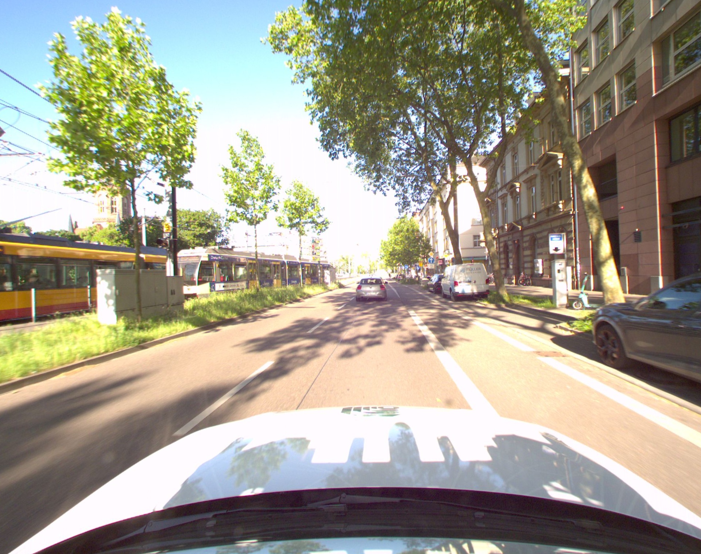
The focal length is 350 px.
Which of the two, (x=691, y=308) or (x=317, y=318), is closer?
(x=691, y=308)

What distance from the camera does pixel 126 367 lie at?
20.5ft

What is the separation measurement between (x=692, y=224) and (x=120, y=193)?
2049 cm

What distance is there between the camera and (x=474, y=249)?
5244cm

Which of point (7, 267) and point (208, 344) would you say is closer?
point (208, 344)

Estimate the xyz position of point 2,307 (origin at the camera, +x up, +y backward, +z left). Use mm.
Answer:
(-1061, -12971, 12176)

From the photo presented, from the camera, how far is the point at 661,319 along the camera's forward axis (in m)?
4.26

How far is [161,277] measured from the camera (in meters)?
12.7

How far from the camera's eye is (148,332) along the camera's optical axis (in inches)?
345

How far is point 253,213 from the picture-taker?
18959 mm

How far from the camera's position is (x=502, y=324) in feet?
33.3

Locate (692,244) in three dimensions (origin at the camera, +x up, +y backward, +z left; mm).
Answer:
(1291, -13485, -13622)

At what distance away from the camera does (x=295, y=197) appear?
28.2 meters

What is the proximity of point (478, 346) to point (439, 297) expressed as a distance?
14.6m

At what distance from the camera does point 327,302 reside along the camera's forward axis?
64.1ft

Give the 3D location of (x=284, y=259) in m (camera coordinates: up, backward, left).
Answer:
(1.59, -32.80, 6.02)

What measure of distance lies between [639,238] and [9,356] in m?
21.2

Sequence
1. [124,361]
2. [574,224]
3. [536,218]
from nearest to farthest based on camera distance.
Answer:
[124,361] → [574,224] → [536,218]

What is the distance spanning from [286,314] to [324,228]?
55.8 feet

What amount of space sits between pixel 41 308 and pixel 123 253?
5.38 m

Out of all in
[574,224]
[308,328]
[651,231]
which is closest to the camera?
[308,328]

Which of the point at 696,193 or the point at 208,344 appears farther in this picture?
the point at 696,193

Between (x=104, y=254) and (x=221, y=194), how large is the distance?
628 cm
